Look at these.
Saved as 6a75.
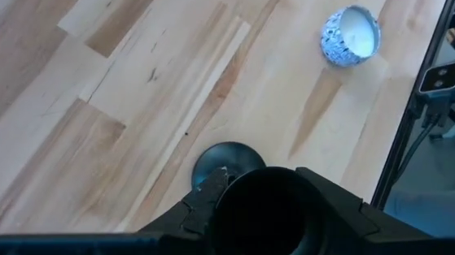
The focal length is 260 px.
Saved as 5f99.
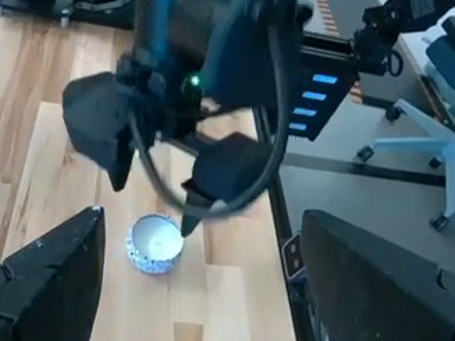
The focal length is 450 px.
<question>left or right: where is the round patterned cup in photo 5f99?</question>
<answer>Left</answer>
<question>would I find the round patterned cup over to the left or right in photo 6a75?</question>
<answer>Right</answer>
